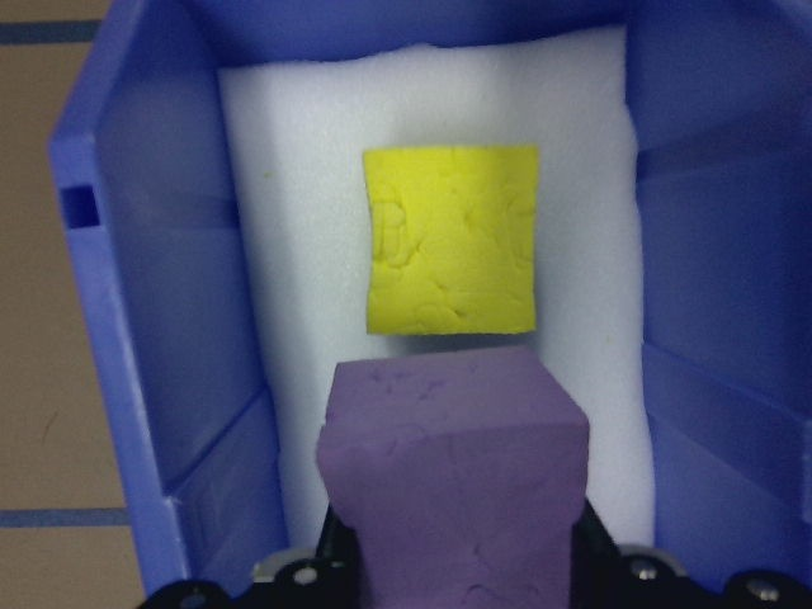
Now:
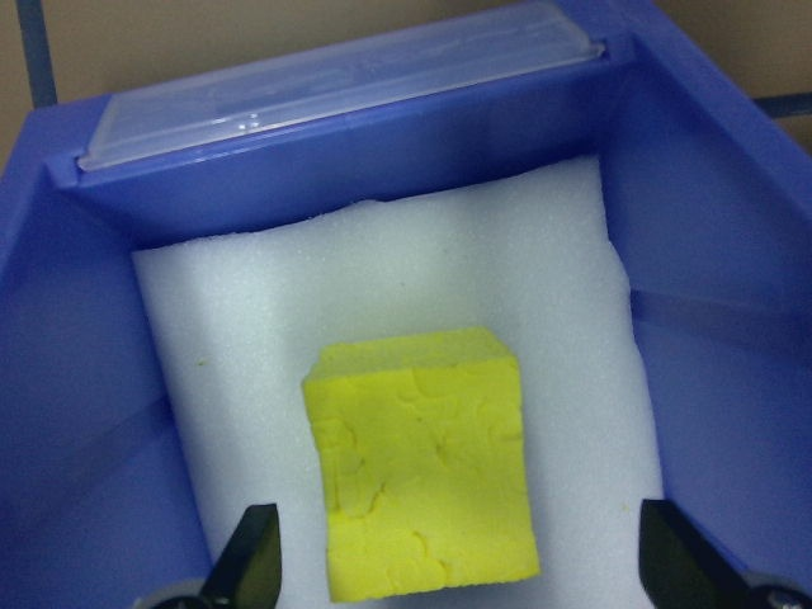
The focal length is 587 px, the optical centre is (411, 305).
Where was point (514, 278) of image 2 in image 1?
[541, 126]
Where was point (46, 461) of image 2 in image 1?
[161, 187]
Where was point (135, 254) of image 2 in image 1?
[219, 70]
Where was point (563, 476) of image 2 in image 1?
[565, 302]
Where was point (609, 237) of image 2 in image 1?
[626, 98]
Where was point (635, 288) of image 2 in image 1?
[643, 140]
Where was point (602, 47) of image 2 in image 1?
out of view
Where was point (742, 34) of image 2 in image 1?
out of view
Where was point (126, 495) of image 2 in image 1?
[207, 252]
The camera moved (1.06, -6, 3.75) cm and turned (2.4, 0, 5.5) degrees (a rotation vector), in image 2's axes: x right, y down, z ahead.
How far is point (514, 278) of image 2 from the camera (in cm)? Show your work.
Match in image 1: (541, 126)
Lens distortion: small
With the camera's turn undone = (541, 126) rotated by (-2.4, 0, -5.5) degrees = (523, 141)
Disparity in y = 141 - 278 = -137 px
Pixels from centre = 141 - 305 = -164 px
Depth = (focal length × move down - pixels from centre × move ahead) / disparity = (587 × (-6) - (-164) × 3.75) / (-137) = (-3522 - (-615)) / (-137) = -2907 / (-137) = 21.2 cm
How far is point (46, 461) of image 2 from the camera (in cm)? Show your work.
Match in image 1: (161, 187)
Lens distortion: small
With the camera's turn undone = (161, 187) rotated by (-2.4, 0, -5.5) degrees = (154, 237)
Disparity in y = 237 - 461 = -224 px
Pixels from centre = 237 - 305 = -68 px
Depth = (focal length × move down - pixels from centre × move ahead) / disparity = (587 × (-6) - (-68) × 3.75) / (-224) = (-3522 - (-255)) / (-224) = -3267 / (-224) = 14.6 cm
